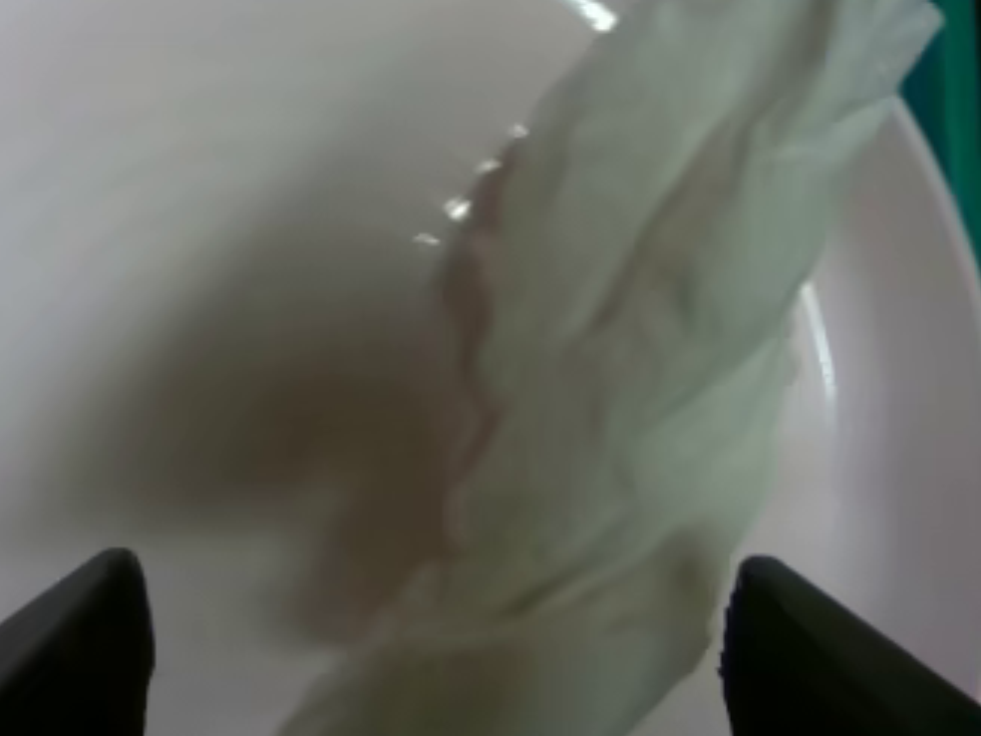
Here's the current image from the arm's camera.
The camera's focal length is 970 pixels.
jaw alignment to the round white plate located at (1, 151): 2 in to the left and 1 in up
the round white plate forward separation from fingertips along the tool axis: 2 in
